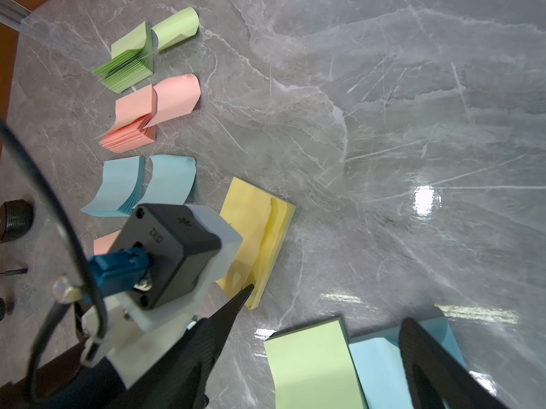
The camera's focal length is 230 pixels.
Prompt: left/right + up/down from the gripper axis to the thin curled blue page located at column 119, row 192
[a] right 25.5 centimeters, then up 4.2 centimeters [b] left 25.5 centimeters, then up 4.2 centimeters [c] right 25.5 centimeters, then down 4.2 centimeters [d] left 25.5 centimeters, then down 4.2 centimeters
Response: [d]

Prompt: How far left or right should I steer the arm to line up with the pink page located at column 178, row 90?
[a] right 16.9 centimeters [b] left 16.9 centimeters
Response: [b]

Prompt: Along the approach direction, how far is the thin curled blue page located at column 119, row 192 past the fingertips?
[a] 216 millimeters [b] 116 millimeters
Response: [a]

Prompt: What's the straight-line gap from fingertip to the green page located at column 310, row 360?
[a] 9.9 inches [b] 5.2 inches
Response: [b]

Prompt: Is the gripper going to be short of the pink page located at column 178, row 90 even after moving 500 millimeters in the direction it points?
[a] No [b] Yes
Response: [a]

